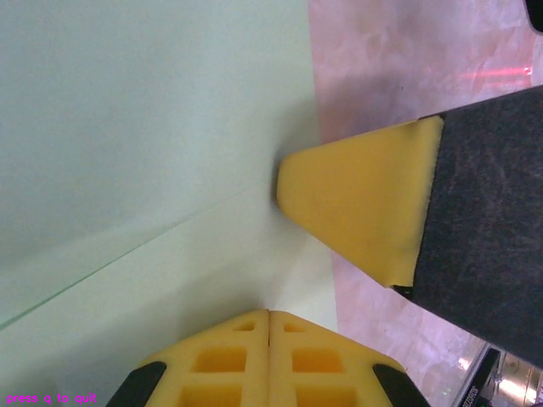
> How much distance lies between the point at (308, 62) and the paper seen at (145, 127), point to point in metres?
about 0.051 m
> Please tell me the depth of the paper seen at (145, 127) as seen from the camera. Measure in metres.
about 0.063 m
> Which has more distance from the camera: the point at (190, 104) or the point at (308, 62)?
the point at (308, 62)
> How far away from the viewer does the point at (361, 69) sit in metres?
about 0.109 m
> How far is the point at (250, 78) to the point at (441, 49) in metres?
about 0.117 m
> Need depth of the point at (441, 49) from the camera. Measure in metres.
about 0.149 m
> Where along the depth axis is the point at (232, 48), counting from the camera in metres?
about 0.073 m
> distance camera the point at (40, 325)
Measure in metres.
about 0.056 m
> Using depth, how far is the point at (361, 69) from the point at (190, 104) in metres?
about 0.066 m
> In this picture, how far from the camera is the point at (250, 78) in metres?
about 0.078 m
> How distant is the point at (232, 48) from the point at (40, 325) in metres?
about 0.066 m
